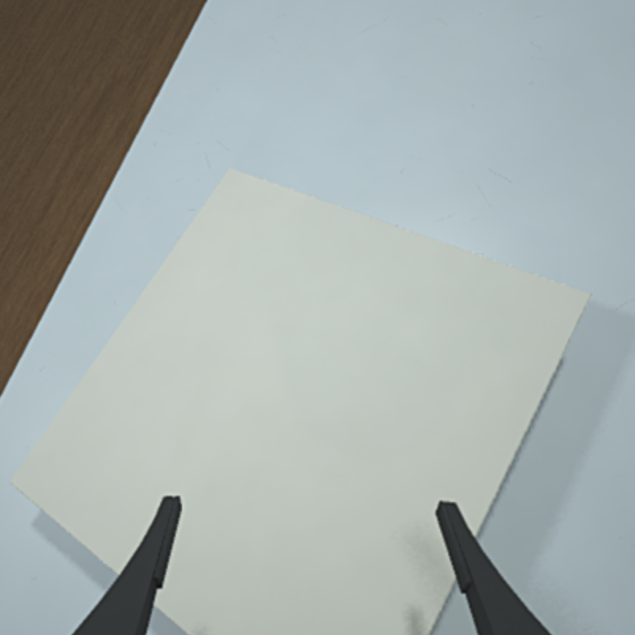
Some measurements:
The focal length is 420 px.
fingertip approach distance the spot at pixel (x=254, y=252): 15.5 cm.
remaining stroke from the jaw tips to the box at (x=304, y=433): 6.7 cm.
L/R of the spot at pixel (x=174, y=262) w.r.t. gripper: Left.
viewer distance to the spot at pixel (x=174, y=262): 24.8 cm.
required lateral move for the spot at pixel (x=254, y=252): Left.
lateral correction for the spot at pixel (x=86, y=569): Left.
